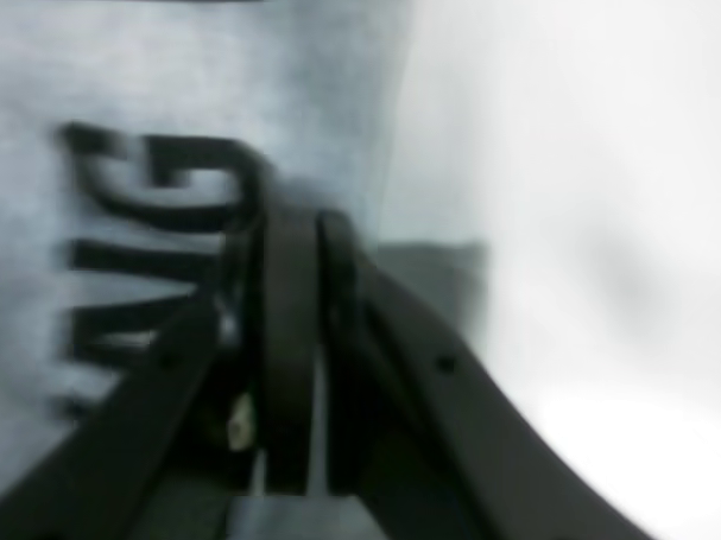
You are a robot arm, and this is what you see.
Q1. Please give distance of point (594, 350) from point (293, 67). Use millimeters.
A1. They're about 83 mm apart.

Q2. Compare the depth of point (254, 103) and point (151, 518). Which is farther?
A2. Point (254, 103) sits farther back.

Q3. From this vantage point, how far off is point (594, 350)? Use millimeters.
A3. Approximately 135 mm.

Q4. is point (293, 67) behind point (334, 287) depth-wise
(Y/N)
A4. Y

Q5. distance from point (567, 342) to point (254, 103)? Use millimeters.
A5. About 80 mm, straight-line.

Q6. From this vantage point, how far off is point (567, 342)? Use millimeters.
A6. The camera is 136 mm from point (567, 342).

